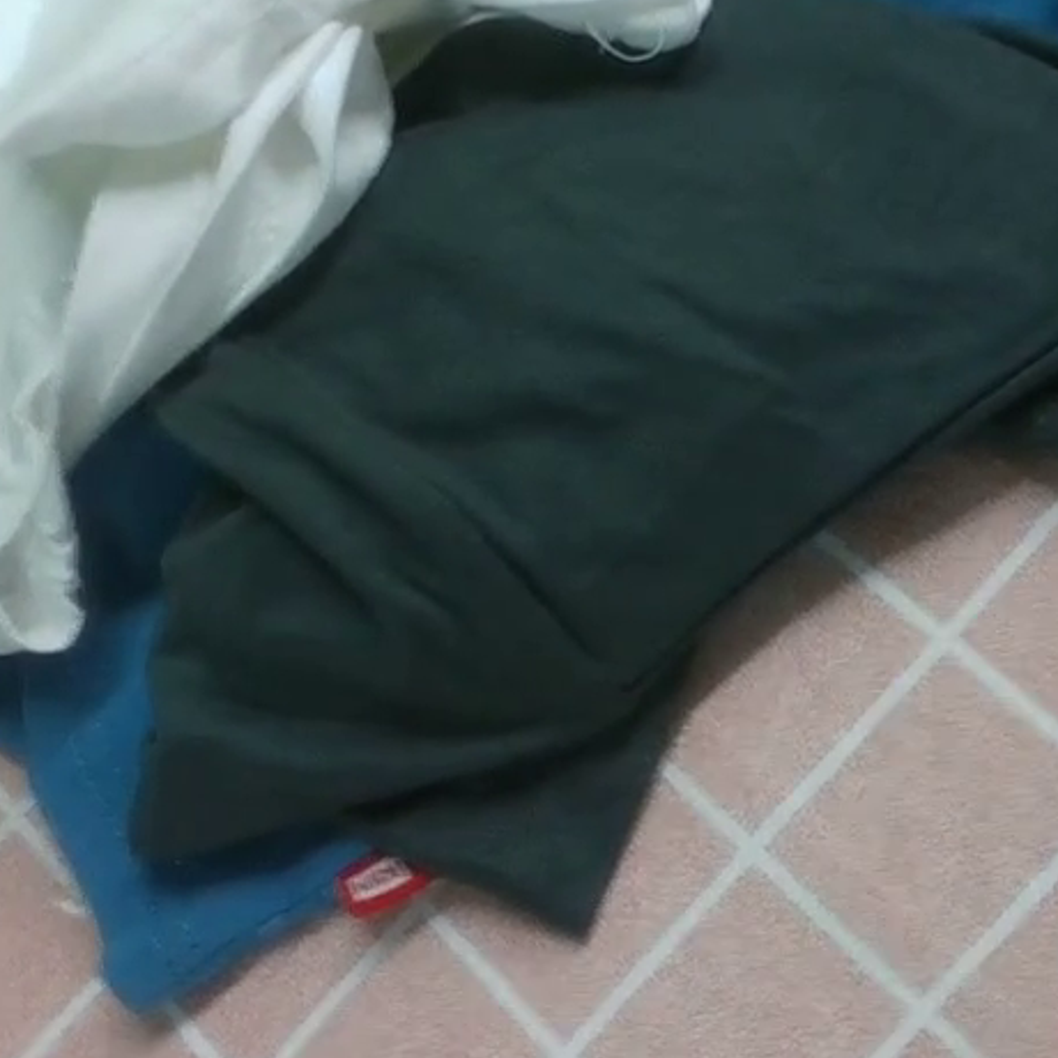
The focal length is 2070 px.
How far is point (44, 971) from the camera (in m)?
0.400
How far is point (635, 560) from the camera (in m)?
0.345
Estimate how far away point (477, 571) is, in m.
0.340
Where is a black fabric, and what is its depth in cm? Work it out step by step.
Position in the image: (704, 270)
Opposite edges: (136, 813), (1027, 39)
Size in the image = √((1027 - 136)² + (813 - 39)²) = 1180 px
Real size ≈ 20.2 cm
Distance from the camera = focal length × real size / size in the image = 2070 × 20.2 / 1180 = 35.4 cm
